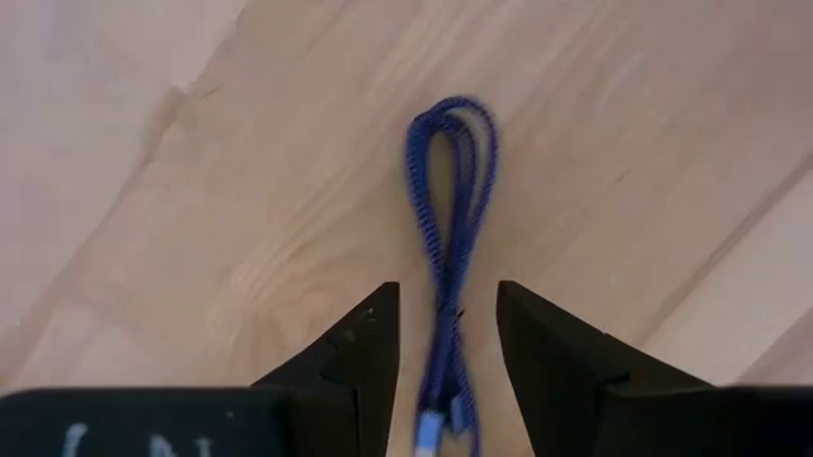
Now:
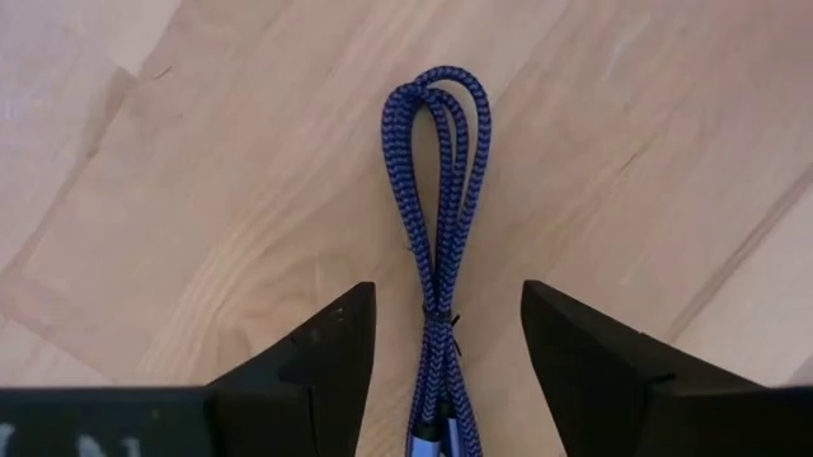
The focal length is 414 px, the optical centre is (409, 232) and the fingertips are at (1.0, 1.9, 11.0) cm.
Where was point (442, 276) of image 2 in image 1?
[453, 275]
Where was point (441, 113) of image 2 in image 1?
[455, 137]
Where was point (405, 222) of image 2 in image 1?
[423, 230]
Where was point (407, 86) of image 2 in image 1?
[425, 115]
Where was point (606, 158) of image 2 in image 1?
[602, 172]
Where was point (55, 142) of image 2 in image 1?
[115, 151]
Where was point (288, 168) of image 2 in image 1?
[322, 175]
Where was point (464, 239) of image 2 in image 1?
[472, 245]
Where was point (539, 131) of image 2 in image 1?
[542, 150]
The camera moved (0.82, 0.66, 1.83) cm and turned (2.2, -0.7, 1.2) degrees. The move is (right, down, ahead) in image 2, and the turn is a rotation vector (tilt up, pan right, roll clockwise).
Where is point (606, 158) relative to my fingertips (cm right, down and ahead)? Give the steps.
In image 1: (602, 172)
Lens distortion: small
Corrected for the turn = (602, 172) rotated by (-2.2, 0.7, -1.2) degrees = (606, 184)
Parallax in y = 184 - 158 = 26 px
Pixels from centre = 184 - 232 = -48 px
Depth = (focal length × move down - pixels from centre × move ahead) / parallax = (414 × 0.66 - (-48) × 1.83) / 26 = (273.24 - (-87.84)) / 26 = 361.08 / 26 = 13.9 cm
Right of the camera = (x - centre x) × depth / focal length = (606 - 409) × 13.9 / 414 = 6.6 cm
Down from the camera = (y - centre y) × depth / focal length = (158 - 232) × 13.9 / 414 = -2.5 cm
Offset = (right, down, depth) - fingertips = (6.6, -2.5, 13.9) - (1.0, 1.9, 11.0) = (5.6, -4.4, 2.9) cm
Would the fingertips close on that exact spot? no
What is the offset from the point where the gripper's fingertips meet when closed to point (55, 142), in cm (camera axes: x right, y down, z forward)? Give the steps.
In image 1: (115, 151)
Lens distortion: small
Corrected for the turn = (115, 151) rotated by (-2.2, 0.7, -1.2) degrees = (123, 174)
Parallax in x = 123 - 55 = 68 px
Pixels from centre = 123 - 409 = -286 px
Depth = (focal length × move right - pixels from centre × move ahead) / parallax = (414 × 0.82 - (-286) × 1.83) / 68 = (339.48 - (-523.38)) / 68 = 862.86 / 68 = 12.7 cm
Right of the camera = (x - centre x) × depth / focal length = (55 - 409) × 12.7 / 414 = -10.9 cm
Down from the camera = (y - centre y) × depth / focal length = (142 - 232) × 12.7 / 414 = -2.8 cm
Offset = (right, down, depth) - fingertips = (-10.9, -2.8, 12.7) - (1.0, 1.9, 11.0) = (-11.9, -4.7, 1.7) cm
Would the fingertips close on that exact spot? no
